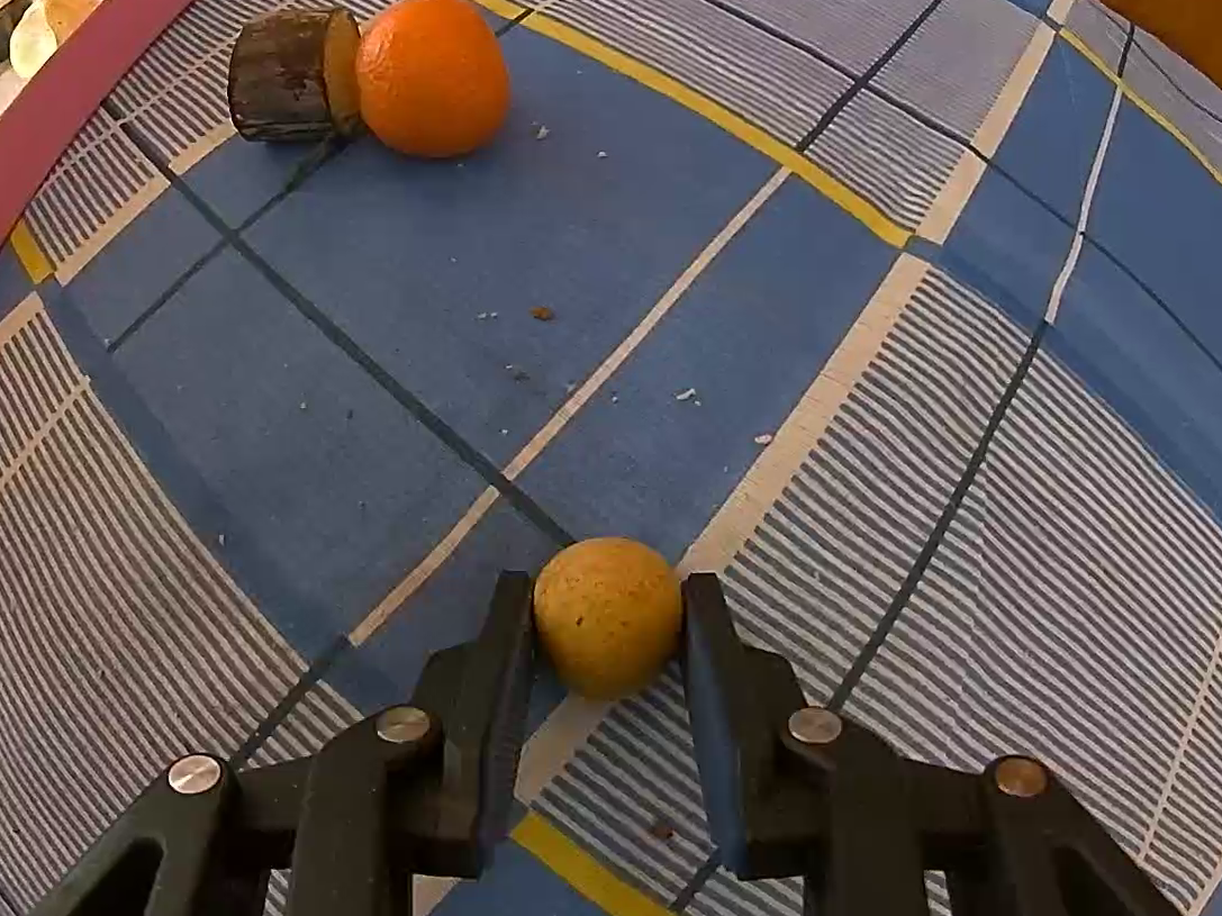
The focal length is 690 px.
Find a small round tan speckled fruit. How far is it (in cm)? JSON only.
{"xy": [605, 600], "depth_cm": 10.8}
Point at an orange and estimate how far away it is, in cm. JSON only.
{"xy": [430, 57], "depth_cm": 13.8}
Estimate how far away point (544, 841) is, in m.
0.106
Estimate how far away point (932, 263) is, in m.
0.158
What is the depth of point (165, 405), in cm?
13.5
